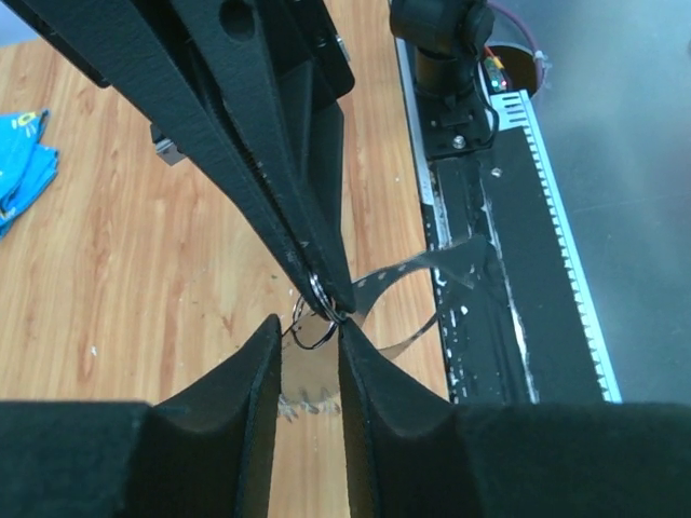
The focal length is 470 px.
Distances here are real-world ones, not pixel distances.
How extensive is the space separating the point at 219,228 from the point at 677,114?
483 millimetres

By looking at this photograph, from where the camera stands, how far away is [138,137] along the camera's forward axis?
23.02 inches

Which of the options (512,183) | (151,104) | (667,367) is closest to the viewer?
(151,104)

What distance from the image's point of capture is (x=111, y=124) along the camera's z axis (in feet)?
1.98

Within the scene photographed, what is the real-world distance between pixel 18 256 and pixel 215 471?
0.62 m

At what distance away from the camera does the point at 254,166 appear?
12.4cm

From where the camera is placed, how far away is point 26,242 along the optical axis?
1.778 feet

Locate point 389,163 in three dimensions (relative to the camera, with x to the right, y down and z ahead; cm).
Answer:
(4.6, -10.4, 51.2)

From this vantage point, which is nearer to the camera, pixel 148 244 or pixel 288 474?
pixel 288 474

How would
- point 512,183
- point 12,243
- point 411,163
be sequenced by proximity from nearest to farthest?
1. point 512,183
2. point 411,163
3. point 12,243

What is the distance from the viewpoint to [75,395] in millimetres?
453

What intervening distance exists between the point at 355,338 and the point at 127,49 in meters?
0.09

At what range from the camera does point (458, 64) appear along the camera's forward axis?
18.60 inches

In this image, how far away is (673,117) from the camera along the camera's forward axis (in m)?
0.48

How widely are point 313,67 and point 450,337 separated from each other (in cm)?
32.4

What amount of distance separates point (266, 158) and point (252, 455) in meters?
0.07

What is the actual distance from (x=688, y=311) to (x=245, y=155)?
0.43 m

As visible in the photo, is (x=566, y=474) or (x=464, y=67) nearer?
(x=566, y=474)

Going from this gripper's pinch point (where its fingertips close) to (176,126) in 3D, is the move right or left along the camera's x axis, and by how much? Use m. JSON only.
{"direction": "left", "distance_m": 0.032}

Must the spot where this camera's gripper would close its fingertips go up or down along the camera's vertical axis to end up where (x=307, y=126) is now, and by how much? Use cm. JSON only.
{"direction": "up", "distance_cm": 5.9}

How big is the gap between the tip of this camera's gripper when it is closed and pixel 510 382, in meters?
0.31

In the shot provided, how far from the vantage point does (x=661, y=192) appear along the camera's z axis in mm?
454

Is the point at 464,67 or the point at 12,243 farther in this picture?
the point at 12,243

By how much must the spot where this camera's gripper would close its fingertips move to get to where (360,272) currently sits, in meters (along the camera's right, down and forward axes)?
(0.025, -0.007, 0.316)

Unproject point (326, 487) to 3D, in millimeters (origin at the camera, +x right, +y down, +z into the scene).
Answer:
(-16, 192, 389)

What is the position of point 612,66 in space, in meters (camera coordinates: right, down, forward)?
(0.287, -0.208, 0.521)

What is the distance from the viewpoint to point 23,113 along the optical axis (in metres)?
0.64
